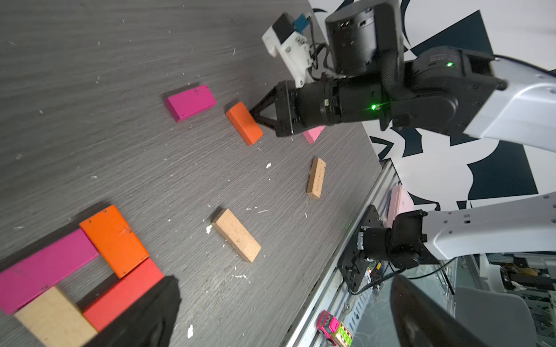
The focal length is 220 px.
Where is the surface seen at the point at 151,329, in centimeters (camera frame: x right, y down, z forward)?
(-4.6, 5.3, 8.2)

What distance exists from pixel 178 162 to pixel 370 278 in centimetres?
45.0

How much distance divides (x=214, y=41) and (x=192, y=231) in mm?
276

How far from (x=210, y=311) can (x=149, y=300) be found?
0.226 metres

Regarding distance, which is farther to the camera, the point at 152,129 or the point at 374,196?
the point at 374,196

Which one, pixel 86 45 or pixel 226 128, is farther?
pixel 226 128

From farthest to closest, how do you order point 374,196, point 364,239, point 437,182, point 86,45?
point 437,182, point 374,196, point 364,239, point 86,45

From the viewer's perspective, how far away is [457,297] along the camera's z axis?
36.50 inches

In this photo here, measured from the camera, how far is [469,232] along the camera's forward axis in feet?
1.083

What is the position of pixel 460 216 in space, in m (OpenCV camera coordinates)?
(0.292, 0.063, 0.353)

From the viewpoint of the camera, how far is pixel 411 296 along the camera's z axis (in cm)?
8.1

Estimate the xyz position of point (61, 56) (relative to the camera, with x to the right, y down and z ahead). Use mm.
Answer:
(-221, -113, 221)

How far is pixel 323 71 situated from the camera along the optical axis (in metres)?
0.283

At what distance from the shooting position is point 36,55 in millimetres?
209

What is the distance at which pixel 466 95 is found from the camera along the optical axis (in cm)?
19.7

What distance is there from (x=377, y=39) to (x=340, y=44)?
0.035 meters

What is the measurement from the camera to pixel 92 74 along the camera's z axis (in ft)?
0.773

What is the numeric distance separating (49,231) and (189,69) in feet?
0.759

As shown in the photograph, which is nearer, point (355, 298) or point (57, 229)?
point (57, 229)

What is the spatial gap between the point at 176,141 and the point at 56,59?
0.429 feet

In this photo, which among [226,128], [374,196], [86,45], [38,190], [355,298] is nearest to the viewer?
[38,190]

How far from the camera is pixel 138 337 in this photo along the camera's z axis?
0.074 m

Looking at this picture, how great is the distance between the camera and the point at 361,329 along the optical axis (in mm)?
443
